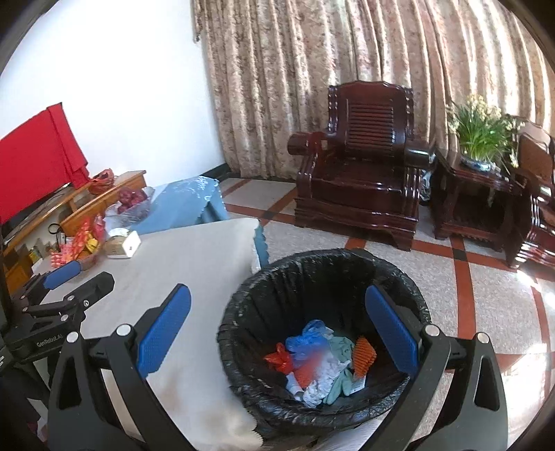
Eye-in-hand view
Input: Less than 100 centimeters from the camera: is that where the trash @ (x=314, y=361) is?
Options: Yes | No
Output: Yes
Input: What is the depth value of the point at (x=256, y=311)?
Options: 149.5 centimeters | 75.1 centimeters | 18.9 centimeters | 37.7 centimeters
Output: 37.7 centimeters
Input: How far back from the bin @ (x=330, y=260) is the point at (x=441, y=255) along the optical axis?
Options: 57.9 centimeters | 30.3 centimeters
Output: 57.9 centimeters
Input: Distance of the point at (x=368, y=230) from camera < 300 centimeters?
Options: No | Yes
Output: Yes
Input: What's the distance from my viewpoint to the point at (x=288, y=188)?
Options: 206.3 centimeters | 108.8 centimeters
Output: 206.3 centimeters
